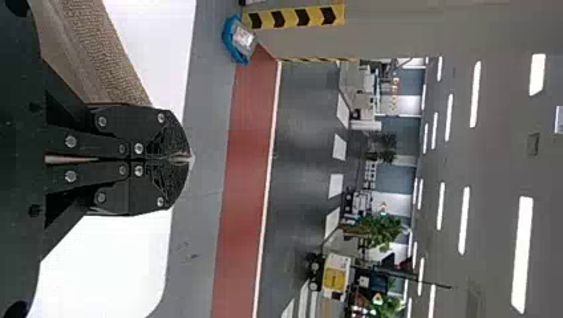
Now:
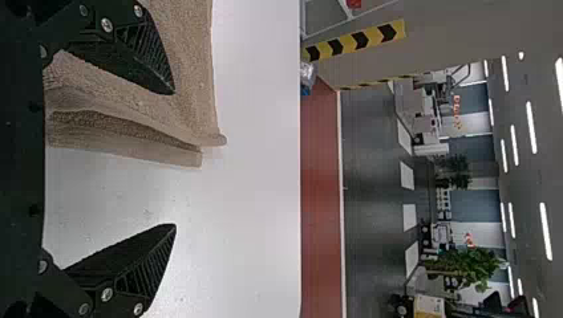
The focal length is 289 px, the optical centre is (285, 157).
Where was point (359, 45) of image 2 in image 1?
[300, 22]
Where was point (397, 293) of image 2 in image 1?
[314, 252]
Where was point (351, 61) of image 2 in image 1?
[292, 37]
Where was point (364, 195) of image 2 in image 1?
[293, 162]
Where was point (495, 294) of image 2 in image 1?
[392, 255]
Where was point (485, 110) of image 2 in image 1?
[419, 94]
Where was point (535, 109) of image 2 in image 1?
[454, 102]
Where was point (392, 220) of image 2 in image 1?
[318, 187]
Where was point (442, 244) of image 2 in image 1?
[361, 211]
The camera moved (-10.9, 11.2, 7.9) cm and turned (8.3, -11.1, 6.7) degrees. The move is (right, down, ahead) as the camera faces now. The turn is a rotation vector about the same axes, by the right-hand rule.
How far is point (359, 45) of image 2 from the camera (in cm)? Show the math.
In image 1: (300, 22)
Lens distortion: small
Without the rotation = (300, 22) rotated by (-8.3, 11.1, -6.7) degrees = (342, 64)
Shift in y = 64 − 45 = 19 px
Pixels from centre = 64 − 157 = -93 px
Depth = (focal length × move down − pixels from centre × move ahead) ÷ shift = (289 × 11.2 − (-93) × 7.9) ÷ 19 = (3236.8 − (-734.7)) ÷ 19 = 3971.5 ÷ 19 = 209.0 cm
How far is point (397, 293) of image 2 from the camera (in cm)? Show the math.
In image 1: (314, 252)
Lens distortion: small
Without the rotation = (314, 252) rotated by (-8.3, 11.1, -6.7) degrees = (391, 299)
Shift in x = 391 − 397 = -6 px, too small to triangulate
Depth by eye ≈ 493.5 cm
